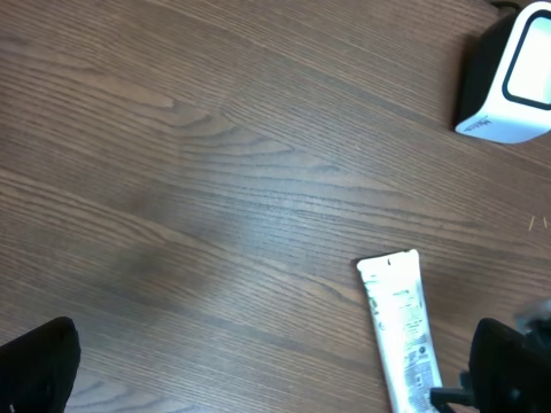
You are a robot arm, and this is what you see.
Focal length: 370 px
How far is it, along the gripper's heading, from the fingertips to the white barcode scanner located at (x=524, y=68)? about 31.6 centimetres
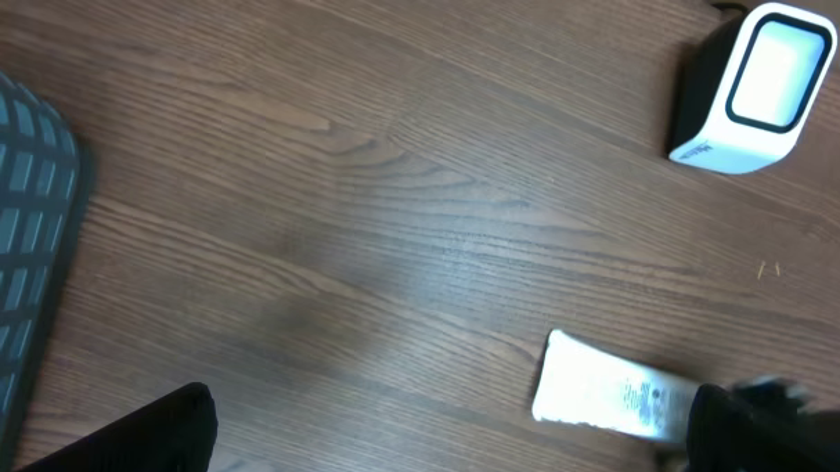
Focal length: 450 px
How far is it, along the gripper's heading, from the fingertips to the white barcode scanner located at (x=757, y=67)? about 31.8 centimetres
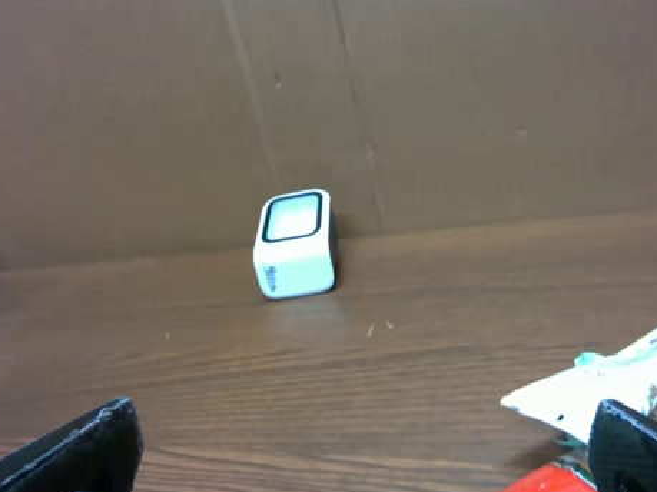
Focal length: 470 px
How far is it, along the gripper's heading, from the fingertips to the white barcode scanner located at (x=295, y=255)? about 39.8 centimetres
